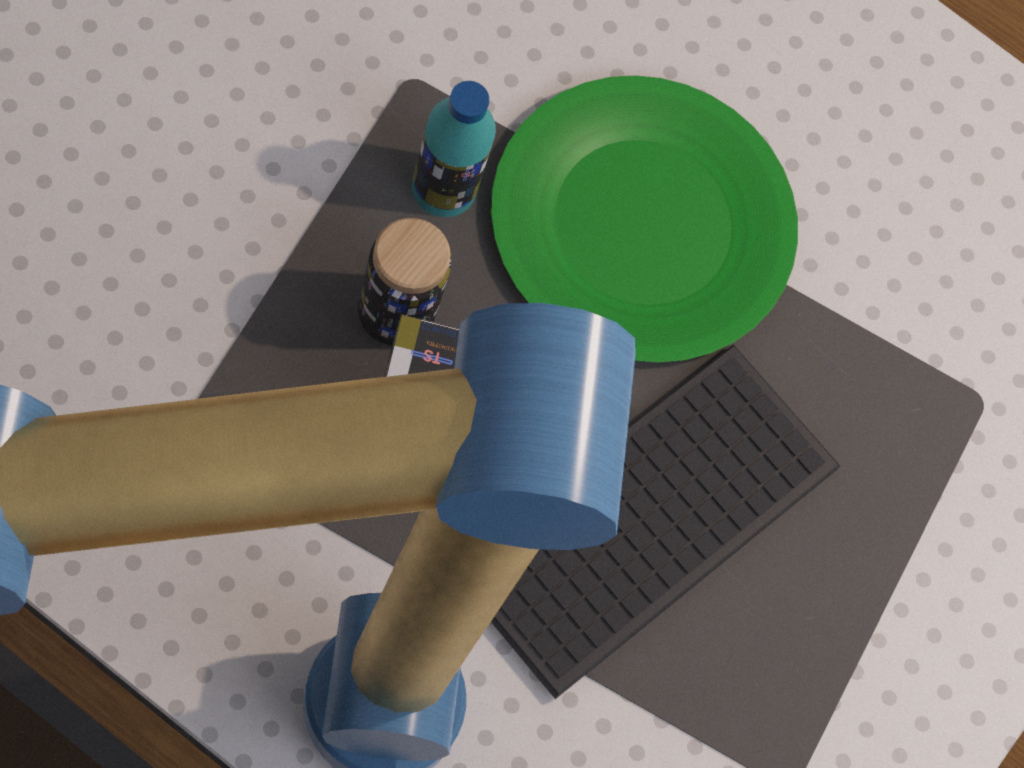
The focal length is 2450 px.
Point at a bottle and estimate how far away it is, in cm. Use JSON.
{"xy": [454, 151], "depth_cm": 187.5}
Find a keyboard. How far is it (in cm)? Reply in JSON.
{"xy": [669, 520], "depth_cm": 190.8}
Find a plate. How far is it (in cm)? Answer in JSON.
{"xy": [647, 213], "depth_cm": 200.8}
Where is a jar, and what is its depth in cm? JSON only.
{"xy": [403, 277], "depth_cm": 182.6}
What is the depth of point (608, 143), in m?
2.024
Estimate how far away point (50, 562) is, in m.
1.842
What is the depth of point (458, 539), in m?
1.331
